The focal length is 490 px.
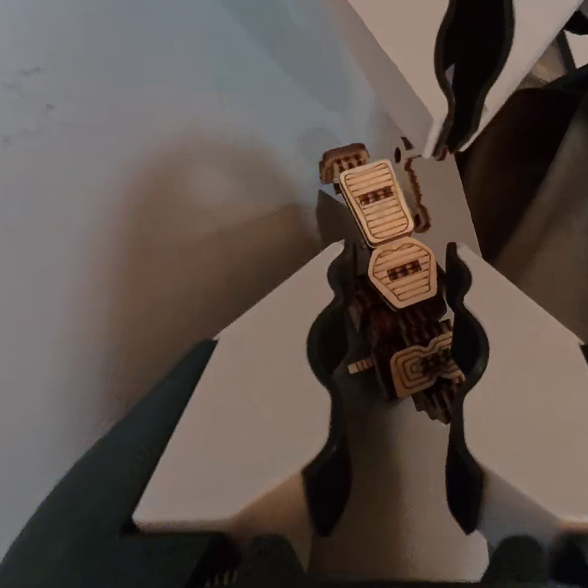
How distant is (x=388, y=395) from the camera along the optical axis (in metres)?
0.137

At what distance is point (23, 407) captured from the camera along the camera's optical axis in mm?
112

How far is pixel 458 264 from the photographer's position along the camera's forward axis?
0.373 ft

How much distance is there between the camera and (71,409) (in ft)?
0.379

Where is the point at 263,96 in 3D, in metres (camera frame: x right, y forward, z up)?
(-0.007, 0.166, 0.065)

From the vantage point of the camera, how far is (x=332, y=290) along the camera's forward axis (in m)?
0.109

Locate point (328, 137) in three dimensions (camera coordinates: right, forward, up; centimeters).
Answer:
(1.5, 17.7, 5.7)

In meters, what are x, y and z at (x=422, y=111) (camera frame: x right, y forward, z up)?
(0.029, 0.101, 0.040)

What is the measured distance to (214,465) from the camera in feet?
0.246

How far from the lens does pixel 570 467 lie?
63 millimetres

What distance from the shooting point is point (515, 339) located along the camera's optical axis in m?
0.087

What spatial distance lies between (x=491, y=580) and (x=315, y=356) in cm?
4.9

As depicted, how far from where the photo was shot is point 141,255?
0.432 feet
